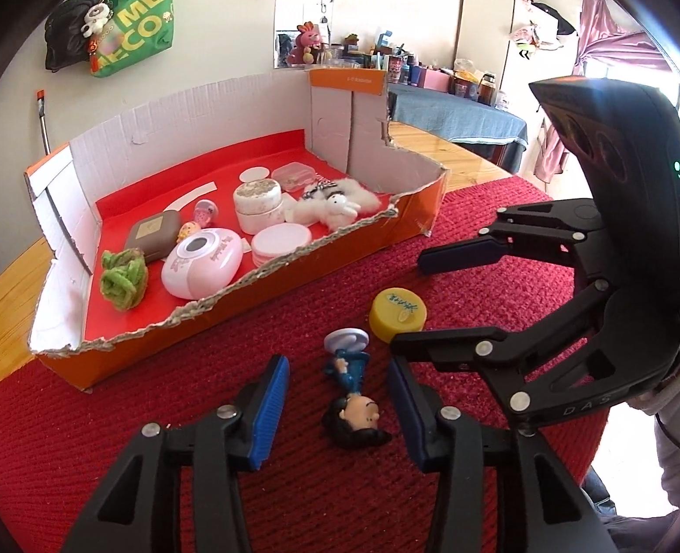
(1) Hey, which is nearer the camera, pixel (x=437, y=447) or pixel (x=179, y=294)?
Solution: Pixel (x=437, y=447)
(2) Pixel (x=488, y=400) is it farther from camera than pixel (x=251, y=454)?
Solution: Yep
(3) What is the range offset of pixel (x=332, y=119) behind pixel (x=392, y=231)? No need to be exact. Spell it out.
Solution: Four inches
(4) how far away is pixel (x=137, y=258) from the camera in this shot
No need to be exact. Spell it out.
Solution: Five inches
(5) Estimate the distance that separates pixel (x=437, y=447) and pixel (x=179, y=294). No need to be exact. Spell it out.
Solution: Five inches
